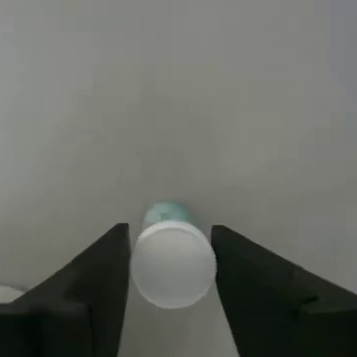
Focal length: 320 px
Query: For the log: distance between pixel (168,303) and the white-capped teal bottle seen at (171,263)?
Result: About 1.3 centimetres, straight-line.
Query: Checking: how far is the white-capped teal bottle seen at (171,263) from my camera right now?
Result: The camera is 9.5 centimetres from the white-capped teal bottle seen at (171,263).
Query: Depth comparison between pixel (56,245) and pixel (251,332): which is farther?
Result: Pixel (56,245) is the more distant one.
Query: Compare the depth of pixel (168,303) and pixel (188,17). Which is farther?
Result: It's pixel (188,17).
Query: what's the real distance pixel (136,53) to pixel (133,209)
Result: 7.5 centimetres or so.
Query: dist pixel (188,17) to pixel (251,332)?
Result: About 13.3 centimetres apart.
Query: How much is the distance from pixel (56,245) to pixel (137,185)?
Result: I get 5.2 centimetres.
